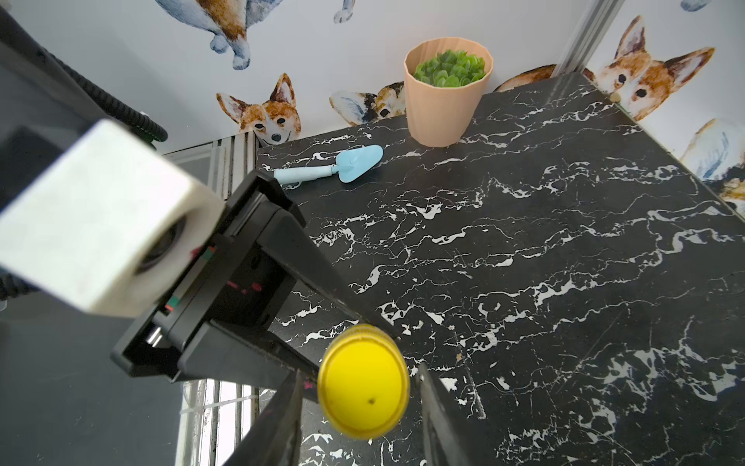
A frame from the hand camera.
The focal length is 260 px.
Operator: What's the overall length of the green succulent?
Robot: 10.4 cm.
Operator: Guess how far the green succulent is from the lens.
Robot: 39.5 cm.
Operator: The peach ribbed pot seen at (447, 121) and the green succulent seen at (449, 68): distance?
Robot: 6.9 cm.
